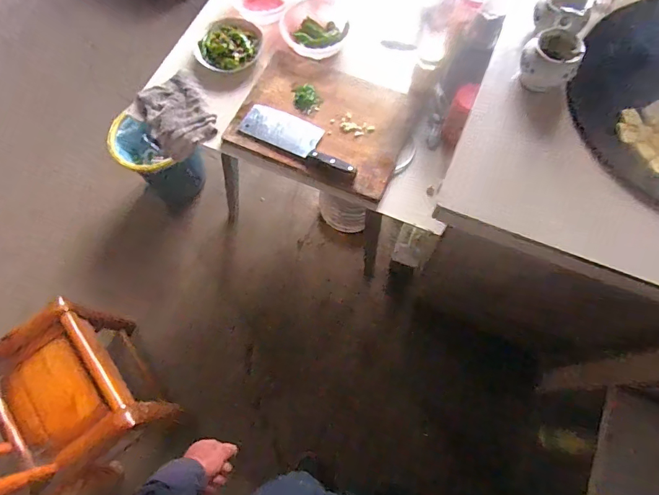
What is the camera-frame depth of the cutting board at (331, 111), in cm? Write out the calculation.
Edge pixels: (249, 92), (397, 156)
Physical size across the line of sight ≈ 38.6 cm
Size in the image = √((397 - 249)² + (156 - 92)²) = 161 px
Focal length ≈ 410 px
Distance = focal length · physical size / size in the image = 410 · 38.6 / 161 = 98.3 cm
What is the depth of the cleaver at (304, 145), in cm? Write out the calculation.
Edge pixels: (241, 121), (356, 171)
Physical size across the line of sight ≈ 28.6 cm
Size in the image = √((356 - 241)² + (171 - 121)²) = 125 px
Distance = focal length · physical size / size in the image = 410 · 28.6 / 125 = 93.8 cm
